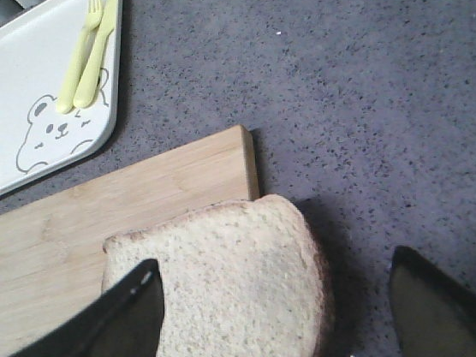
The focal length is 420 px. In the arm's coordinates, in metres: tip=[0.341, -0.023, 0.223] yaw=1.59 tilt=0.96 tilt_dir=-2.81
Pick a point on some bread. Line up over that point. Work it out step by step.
Bread: pixel (232, 294)
Where the gripper would land: (383, 344)
Offset right in the image ≈ -0.067 m
Offset up in the image ≈ 0.024 m
Image right, in the arm's axes = (cos(yaw), sin(yaw)) = (cos(1.59), sin(1.59)) = (-0.019, 1.000)
Image up, in the arm's axes = (-sin(yaw), cos(yaw)) = (-1.000, -0.019)
Move = offset right · image right + offset up · image up = -0.067 · (-0.019, 1.000) + 0.024 · (-1.000, -0.019) = (-0.023, -0.067) m
Goal = tip + move = (0.341, -0.023) + (-0.023, -0.067) = (0.318, -0.090) m
Distance to move = √((-0.023)² + (-0.067)²) = 0.071 m
Already lined up (within 0.02 m)? 0.071 ≥ 0.02, so no
